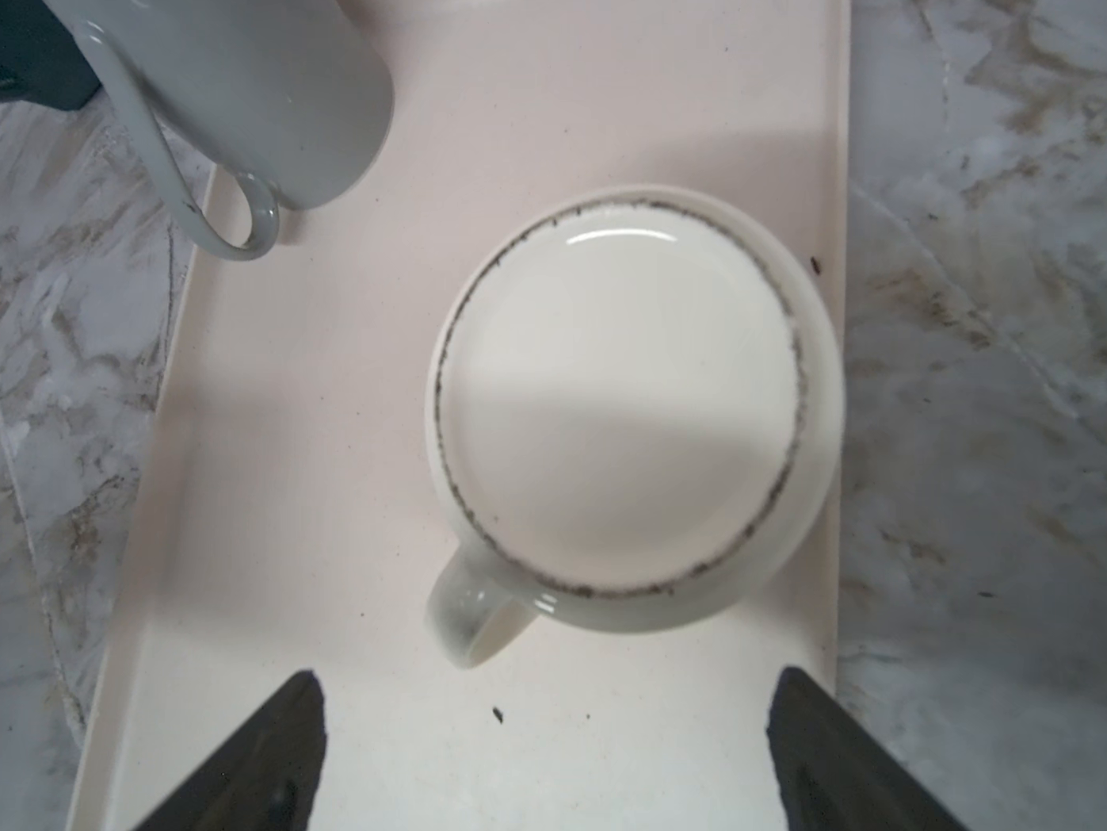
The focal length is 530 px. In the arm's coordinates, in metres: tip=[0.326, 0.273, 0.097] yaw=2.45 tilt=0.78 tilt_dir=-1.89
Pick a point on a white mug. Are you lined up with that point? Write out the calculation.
White mug: at (630, 409)
Going straight down, the gripper lands at: (637, 632)
Gap right in the picture ≈ 0.017 m
Gap up in the picture ≈ 0.047 m
Picture right, in the arm's axes = (cos(yaw), sin(yaw)) = (cos(2.45), sin(2.45)) = (-0.770, 0.638)
Picture up, in the arm's axes = (-sin(yaw), cos(yaw)) = (-0.638, -0.770)
Move = gap right × picture right + gap up × picture up = 0.017 × (-0.770, 0.638) + 0.047 × (-0.638, -0.770) = (-0.043, -0.025) m
New position = tip + move = (0.326, 0.273) + (-0.043, -0.025) = (0.283, 0.248) m
Length of the move = √((-0.043)² + (-0.025)²) = 0.050 m
Lined up (within 0.02 m)? 0.050 ≥ 0.02, so no
